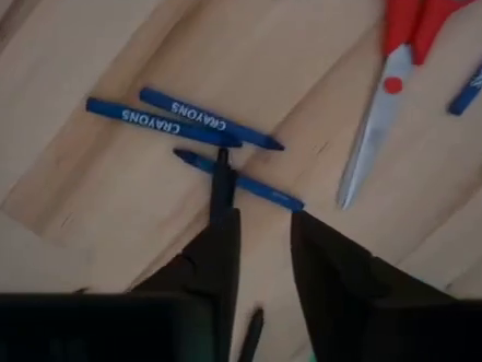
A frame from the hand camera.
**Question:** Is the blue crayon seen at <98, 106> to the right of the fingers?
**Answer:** no

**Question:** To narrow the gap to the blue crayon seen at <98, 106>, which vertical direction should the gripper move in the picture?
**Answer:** up

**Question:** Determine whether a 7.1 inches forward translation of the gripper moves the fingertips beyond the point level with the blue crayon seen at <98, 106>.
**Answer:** yes

